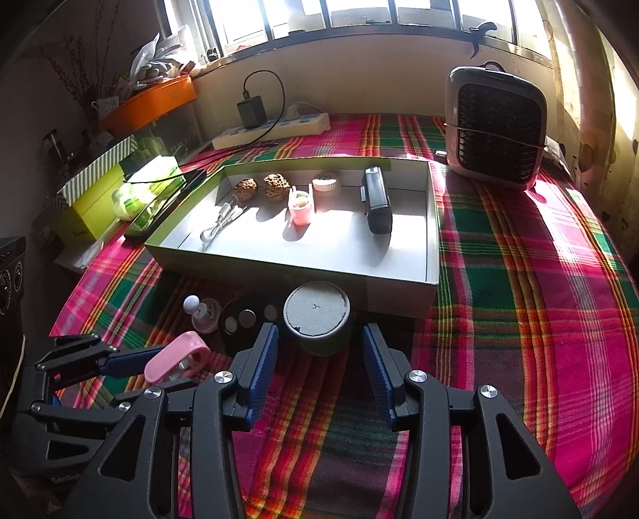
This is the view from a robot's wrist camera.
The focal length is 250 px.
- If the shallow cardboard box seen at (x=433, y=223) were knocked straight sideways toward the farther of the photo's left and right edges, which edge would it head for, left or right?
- left
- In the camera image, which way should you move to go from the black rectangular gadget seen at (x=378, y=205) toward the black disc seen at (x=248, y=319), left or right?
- left
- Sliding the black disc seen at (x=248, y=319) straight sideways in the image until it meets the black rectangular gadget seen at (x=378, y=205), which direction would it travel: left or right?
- right
